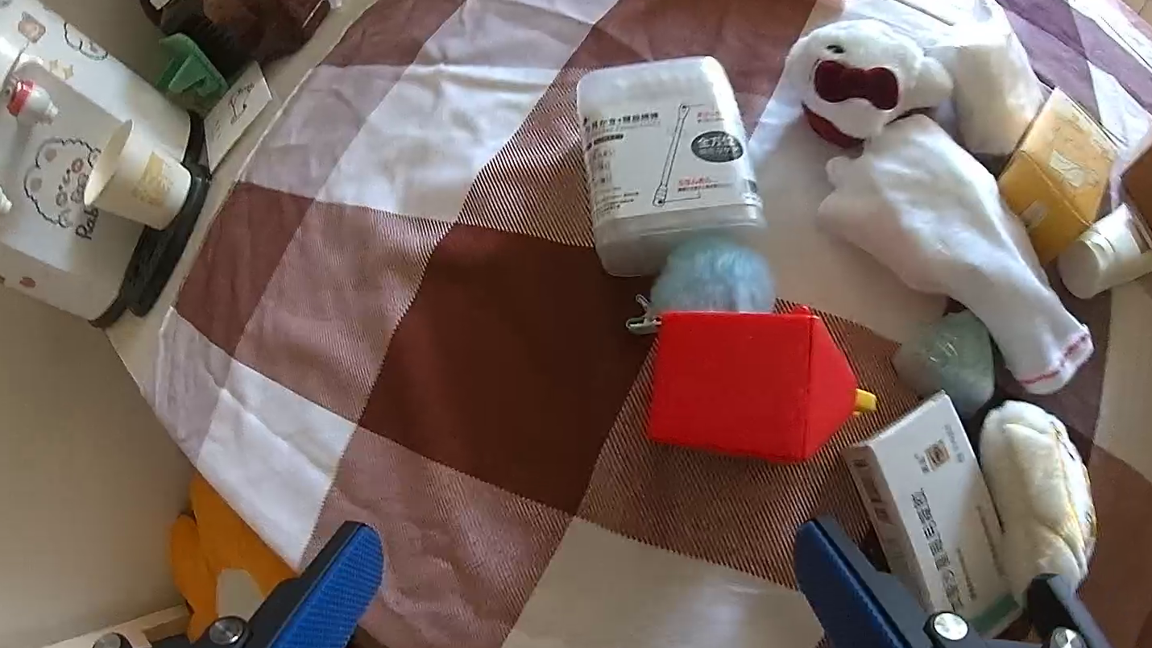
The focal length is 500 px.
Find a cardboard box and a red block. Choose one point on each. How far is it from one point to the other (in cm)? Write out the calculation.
Cardboard box: pixel (917, 474), depth: about 13.3 cm
Red block: pixel (743, 383), depth: about 13.1 cm
Gap across the image: about 7.1 cm
Depth gap = 13.3 - 13.1 = 0.2 cm
Straight-line distance = sqrt(gap across the image^2 + depth gap^2) = sqrt(7.1^2 + 0.2^2) = 7.1 cm
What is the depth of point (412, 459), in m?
0.199
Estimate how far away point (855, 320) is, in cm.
17.5
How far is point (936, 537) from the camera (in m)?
0.127
